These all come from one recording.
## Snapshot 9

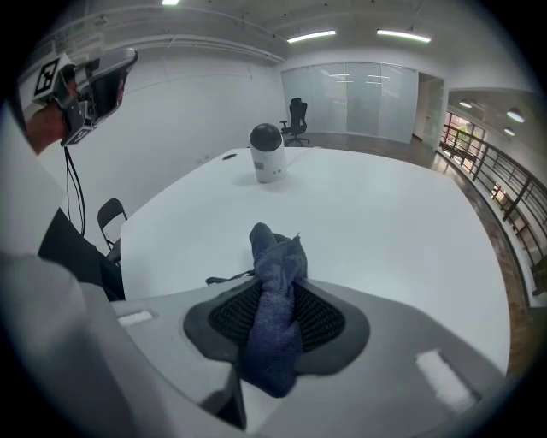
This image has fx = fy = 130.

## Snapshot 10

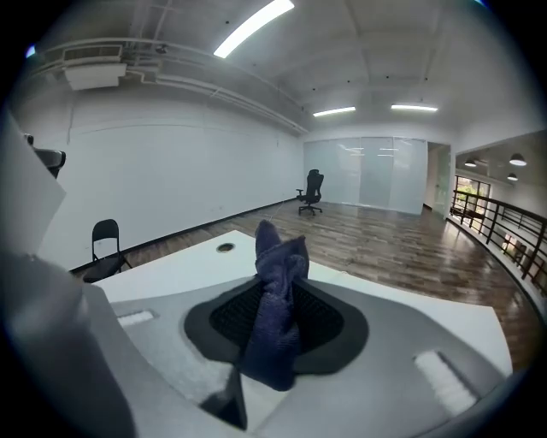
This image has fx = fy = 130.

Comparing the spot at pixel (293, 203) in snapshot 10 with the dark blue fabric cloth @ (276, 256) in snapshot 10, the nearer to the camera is the dark blue fabric cloth @ (276, 256) in snapshot 10.
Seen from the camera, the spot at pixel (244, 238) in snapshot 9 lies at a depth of 0.165m.
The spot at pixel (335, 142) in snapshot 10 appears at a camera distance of 3.627m.
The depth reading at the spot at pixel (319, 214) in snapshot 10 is 3.059m.
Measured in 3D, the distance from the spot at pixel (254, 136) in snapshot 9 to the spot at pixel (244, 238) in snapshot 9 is 0.183m.
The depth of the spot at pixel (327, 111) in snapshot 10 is 2.631m.
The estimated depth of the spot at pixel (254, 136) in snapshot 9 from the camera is 0.216m.
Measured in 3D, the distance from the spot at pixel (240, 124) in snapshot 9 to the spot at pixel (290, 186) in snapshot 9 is 3.498m.
